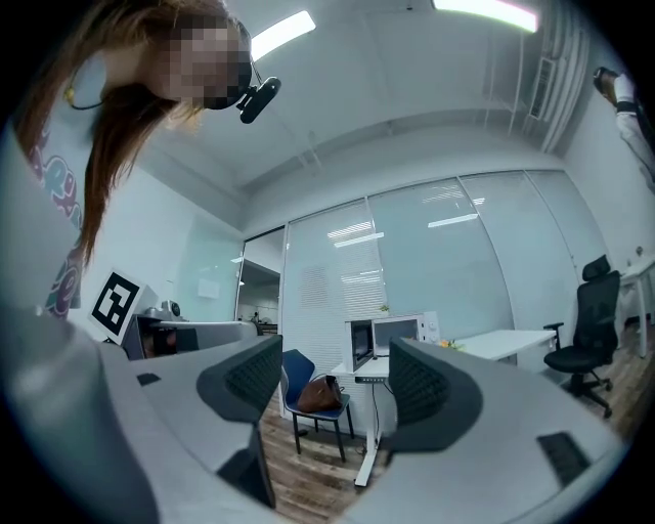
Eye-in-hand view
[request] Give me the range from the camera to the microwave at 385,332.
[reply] 0.93 metres
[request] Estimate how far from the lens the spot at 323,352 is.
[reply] 1.29 metres
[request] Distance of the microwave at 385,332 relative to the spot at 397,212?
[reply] 1.15 metres
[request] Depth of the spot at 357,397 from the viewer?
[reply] 1.01 metres
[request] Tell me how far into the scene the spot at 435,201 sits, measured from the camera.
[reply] 1.33 metres
